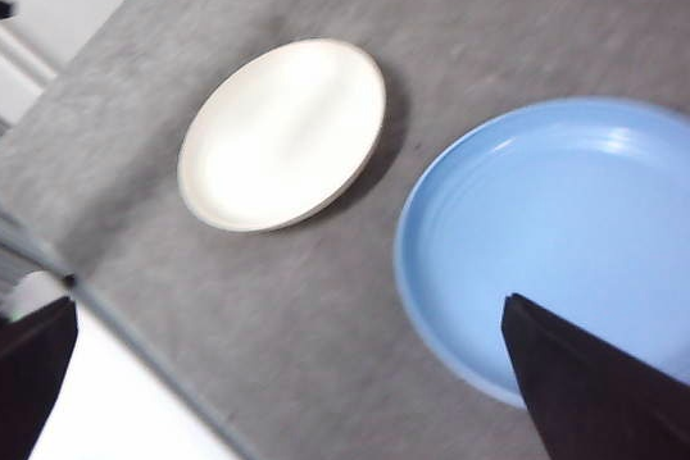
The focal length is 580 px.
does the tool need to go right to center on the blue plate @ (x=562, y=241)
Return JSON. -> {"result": true}
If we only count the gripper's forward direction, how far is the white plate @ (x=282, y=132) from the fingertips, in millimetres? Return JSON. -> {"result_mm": 399}
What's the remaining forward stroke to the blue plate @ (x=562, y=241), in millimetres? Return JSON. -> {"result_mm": 211}
